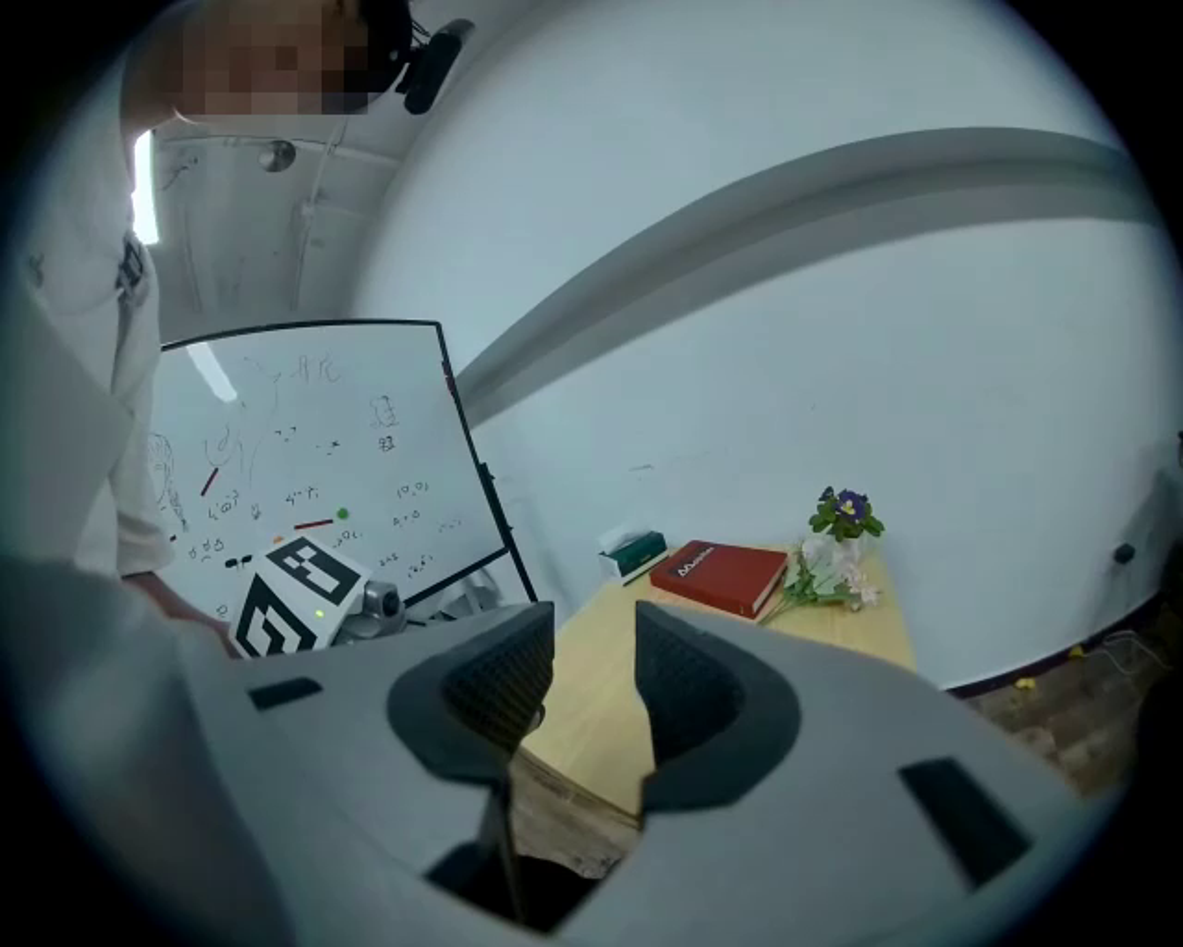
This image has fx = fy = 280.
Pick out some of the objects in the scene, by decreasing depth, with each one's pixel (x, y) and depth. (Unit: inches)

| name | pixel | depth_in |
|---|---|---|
| green tissue box | [636, 557] | 25.8 |
| red book | [731, 579] | 18.6 |

